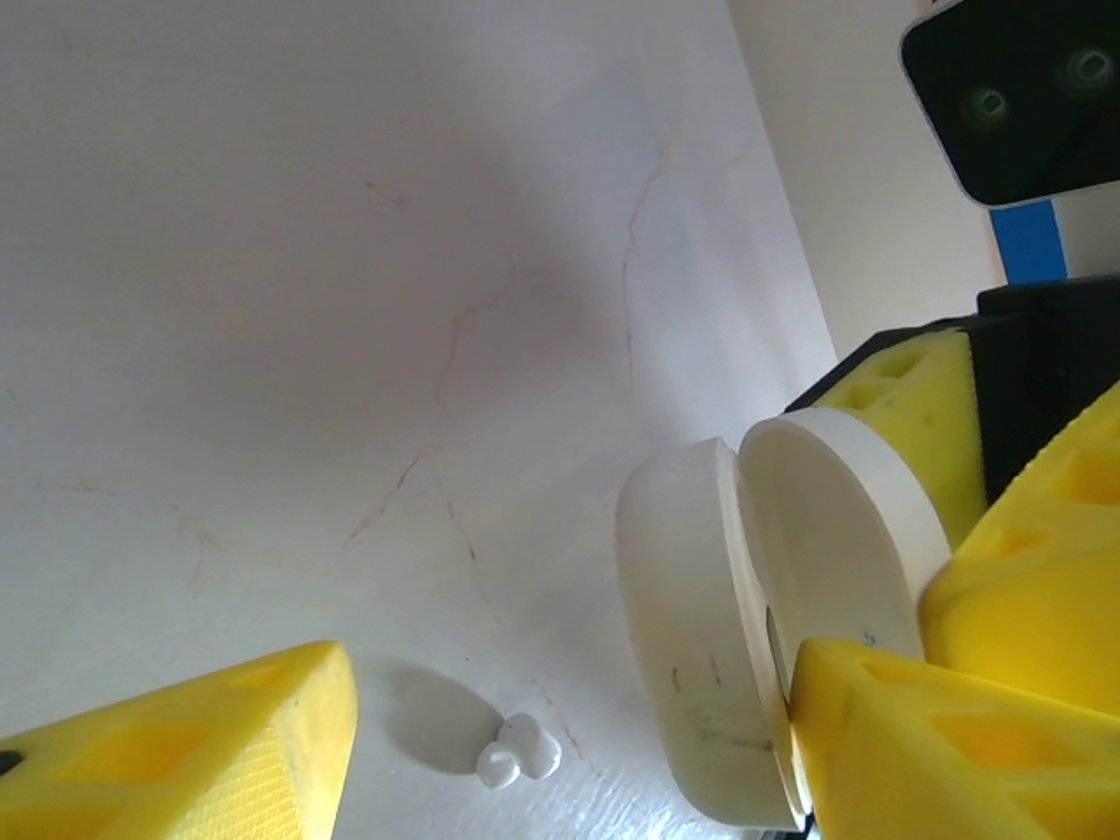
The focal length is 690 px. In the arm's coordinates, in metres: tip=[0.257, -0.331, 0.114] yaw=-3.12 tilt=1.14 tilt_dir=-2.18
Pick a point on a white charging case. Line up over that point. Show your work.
White charging case: pixel (700, 653)
Where the gripper would land: (572, 675)
Gap right in the picture ≈ 0.004 m
Gap up in the picture ≈ 0.003 m
Picture right, in the arm's axes = (cos(yaw), sin(yaw)) = (cos(-3.12), sin(-3.12)) = (-1.000, -0.022)
Picture up, in the arm's axes = (-sin(yaw), cos(yaw)) = (0.022, -1.000)
Move = gap right × picture right + gap up × picture up = 0.004 × (-1.000, -0.022) + 0.003 × (0.022, -1.000) = (-0.004, -0.003) m
Goal = tip + move = (0.257, -0.331) + (-0.004, -0.003) = (0.253, -0.334) m
Length of the move = √((-0.004)² + (-0.003)²) = 0.005 m
Lined up to begin with (within 0.02 m)? 0.005 < 0.02, so yes
